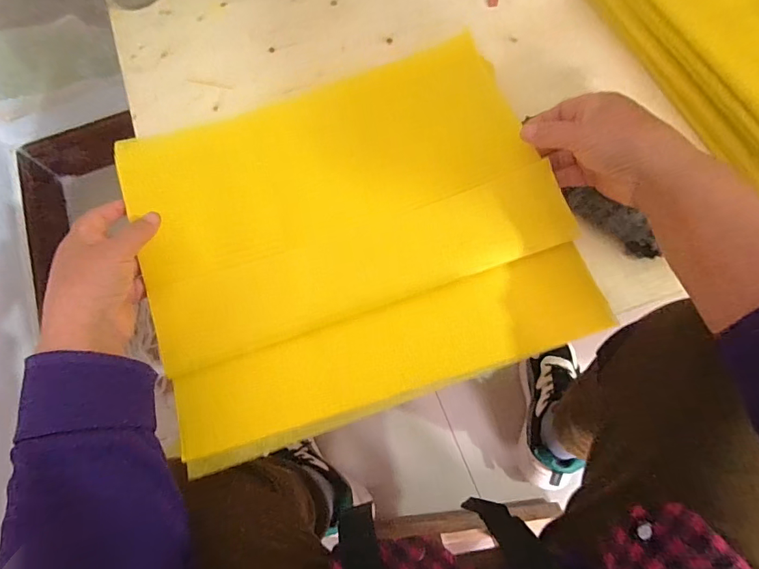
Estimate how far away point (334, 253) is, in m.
0.36
